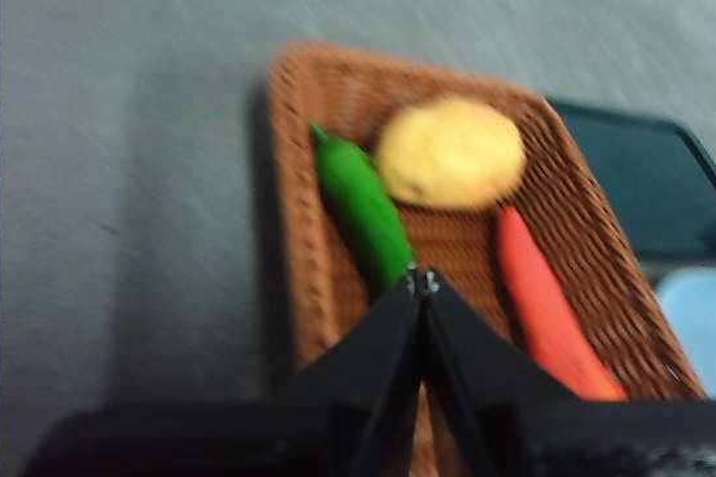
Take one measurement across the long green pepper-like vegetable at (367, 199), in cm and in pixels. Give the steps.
True size ≈ 3.2 cm
Edge pixels: (332, 217), (386, 190)
Size in pixels = √((386 − 332)² + (217 − 190)²) = 60 px
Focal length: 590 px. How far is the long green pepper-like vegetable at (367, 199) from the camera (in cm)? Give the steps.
Depth = focal length × true size / size in pixels = 590 × 3.2 / 60 = 31.5 cm
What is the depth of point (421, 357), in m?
0.114
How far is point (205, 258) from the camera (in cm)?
29.3
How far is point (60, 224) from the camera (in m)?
0.272
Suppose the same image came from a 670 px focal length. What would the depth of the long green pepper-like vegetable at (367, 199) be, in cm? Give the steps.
Depth = focal length × true size / size in pixels = 670 × 3.2 / 60 = 35.7 cm
